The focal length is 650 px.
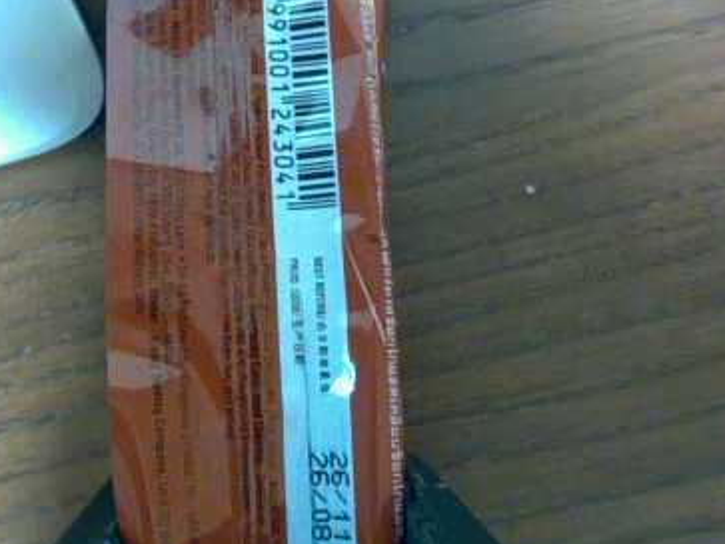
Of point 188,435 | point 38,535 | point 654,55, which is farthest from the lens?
point 654,55

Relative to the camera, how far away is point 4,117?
0.317 feet

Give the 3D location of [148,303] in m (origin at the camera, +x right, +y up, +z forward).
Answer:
(-0.025, -0.004, 0.073)

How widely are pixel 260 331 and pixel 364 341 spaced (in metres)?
0.01

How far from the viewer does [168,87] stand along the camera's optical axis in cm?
7.5

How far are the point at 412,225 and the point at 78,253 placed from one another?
0.188 ft

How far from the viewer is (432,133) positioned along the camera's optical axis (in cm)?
11.5

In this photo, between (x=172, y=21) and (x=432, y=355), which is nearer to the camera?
(x=172, y=21)

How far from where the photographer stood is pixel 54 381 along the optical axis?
102 millimetres

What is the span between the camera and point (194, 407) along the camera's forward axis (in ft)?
0.23

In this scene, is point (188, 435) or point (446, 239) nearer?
point (188, 435)

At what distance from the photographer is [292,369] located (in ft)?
0.23

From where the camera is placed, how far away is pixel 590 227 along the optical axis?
0.11m

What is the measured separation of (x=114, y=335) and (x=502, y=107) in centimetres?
7.7

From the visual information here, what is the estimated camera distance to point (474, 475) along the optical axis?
0.341ft

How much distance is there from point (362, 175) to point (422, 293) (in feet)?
0.13

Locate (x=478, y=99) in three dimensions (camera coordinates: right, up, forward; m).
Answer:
(0.019, 0.030, 0.117)

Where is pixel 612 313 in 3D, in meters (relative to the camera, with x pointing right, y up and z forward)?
(0.039, -0.007, 0.111)

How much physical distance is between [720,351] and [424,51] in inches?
2.70

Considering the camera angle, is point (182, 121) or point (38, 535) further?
point (38, 535)

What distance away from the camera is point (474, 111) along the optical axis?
0.383ft

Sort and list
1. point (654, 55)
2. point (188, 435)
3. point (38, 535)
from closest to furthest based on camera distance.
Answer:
point (188, 435), point (38, 535), point (654, 55)
